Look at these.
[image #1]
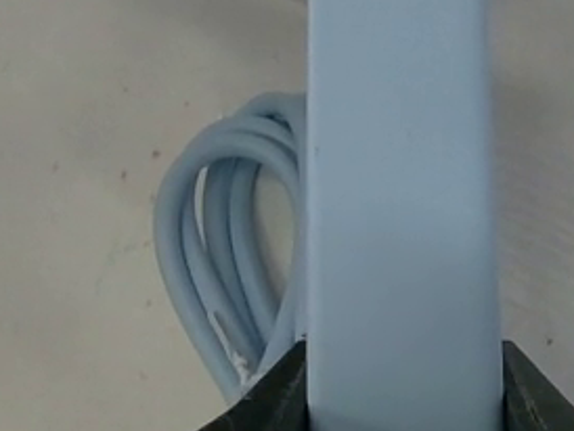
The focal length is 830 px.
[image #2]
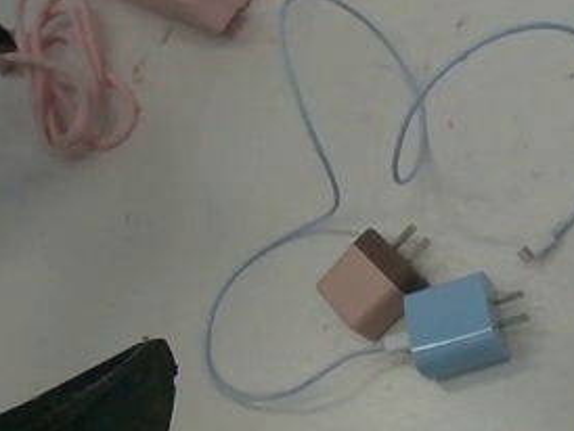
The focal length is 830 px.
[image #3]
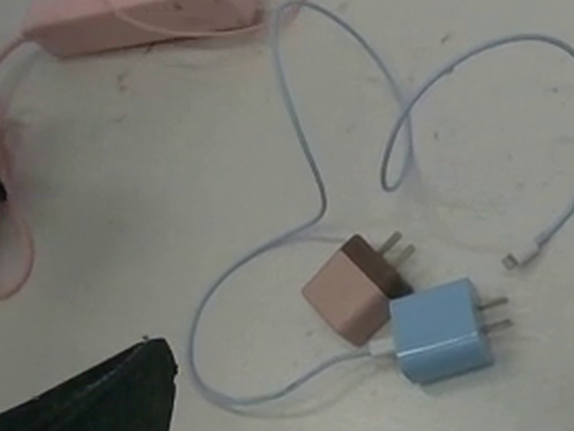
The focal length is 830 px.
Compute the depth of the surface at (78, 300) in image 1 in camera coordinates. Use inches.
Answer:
11.7
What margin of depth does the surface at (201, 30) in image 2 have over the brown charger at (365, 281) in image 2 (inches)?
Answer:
8.2
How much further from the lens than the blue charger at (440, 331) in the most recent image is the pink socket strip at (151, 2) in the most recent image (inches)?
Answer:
8.6
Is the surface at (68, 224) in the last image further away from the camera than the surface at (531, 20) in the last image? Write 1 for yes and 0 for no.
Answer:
1
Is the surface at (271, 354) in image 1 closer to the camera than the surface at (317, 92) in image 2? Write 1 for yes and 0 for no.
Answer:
1
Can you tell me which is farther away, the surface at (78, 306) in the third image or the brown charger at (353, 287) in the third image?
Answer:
surface at (78, 306) in the third image
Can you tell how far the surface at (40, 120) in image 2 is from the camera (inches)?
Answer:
26.0
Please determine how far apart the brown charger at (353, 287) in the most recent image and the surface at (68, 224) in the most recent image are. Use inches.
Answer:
10.0
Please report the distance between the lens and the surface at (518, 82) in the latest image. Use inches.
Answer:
18.6
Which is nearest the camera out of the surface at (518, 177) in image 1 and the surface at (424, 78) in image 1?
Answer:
surface at (424, 78) in image 1
